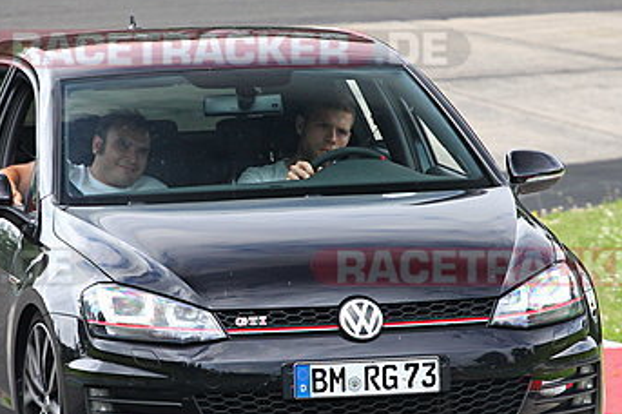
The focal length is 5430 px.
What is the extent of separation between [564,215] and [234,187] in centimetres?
1360

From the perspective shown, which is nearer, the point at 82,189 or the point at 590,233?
the point at 82,189

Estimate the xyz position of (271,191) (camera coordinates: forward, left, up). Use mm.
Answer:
(18864, 139, 54)

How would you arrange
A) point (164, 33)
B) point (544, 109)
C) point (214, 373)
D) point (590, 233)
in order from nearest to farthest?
1. point (214, 373)
2. point (164, 33)
3. point (590, 233)
4. point (544, 109)

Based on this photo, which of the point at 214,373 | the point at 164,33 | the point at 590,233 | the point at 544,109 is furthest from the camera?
the point at 544,109

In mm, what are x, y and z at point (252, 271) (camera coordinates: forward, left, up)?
(17139, 183, -203)

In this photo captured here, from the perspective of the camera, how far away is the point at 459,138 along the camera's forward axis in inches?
780

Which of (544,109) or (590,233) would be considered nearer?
(590,233)

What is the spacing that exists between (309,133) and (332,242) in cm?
207

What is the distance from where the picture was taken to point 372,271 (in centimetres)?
1719

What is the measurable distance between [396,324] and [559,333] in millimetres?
821

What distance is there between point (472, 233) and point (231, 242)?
0.87 meters

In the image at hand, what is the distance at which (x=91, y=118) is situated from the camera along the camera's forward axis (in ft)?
63.6

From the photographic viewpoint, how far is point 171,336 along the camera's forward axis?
17.1 meters

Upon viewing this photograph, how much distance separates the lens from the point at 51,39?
21.0 meters

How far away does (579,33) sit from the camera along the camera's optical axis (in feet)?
155

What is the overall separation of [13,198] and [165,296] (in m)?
2.12

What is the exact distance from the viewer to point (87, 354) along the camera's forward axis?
17.3 meters

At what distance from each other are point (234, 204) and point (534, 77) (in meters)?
24.5

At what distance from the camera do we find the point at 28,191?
19397 mm

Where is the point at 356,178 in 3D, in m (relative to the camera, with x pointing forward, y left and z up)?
(19.21, -0.16, 0.10)

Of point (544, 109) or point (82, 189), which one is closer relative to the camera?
point (82, 189)

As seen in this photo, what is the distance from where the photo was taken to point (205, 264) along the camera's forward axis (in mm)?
17231
